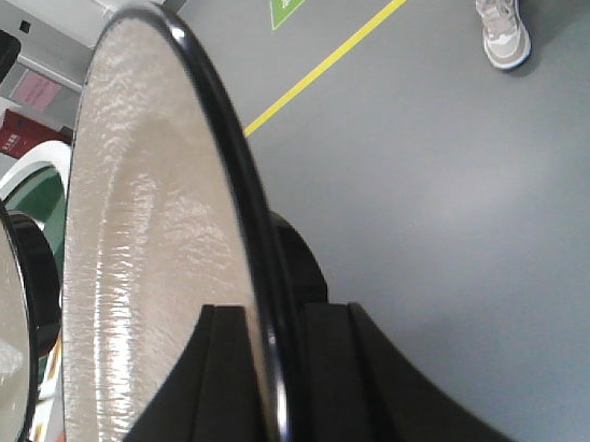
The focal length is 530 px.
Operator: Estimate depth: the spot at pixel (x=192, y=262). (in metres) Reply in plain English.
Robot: The spot at pixel (x=192, y=262) sits 0.177 metres from the camera.
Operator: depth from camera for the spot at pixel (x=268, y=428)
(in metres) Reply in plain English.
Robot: In this image, the depth of the spot at pixel (x=268, y=428) is roughly 0.087 metres.
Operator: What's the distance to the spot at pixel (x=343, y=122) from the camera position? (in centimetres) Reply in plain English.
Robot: The distance from the camera to the spot at pixel (x=343, y=122) is 176.1 centimetres.
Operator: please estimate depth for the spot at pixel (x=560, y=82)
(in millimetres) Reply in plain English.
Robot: The camera is separated from the spot at pixel (x=560, y=82) by 1230 millimetres.
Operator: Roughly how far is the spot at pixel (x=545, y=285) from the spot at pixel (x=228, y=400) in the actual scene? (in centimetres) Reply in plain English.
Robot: The 3D distance between the spot at pixel (x=545, y=285) and the spot at pixel (x=228, y=400) comes to 117.3 centimetres.
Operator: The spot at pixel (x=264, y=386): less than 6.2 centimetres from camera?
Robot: no
